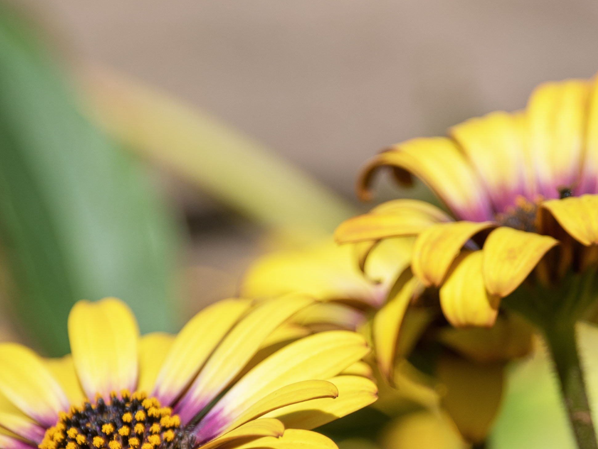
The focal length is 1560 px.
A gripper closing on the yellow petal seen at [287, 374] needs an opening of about 0.2 inches.
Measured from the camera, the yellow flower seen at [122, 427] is 6.6 inches away.
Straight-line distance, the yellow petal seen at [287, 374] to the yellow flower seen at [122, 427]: 0.7 inches.
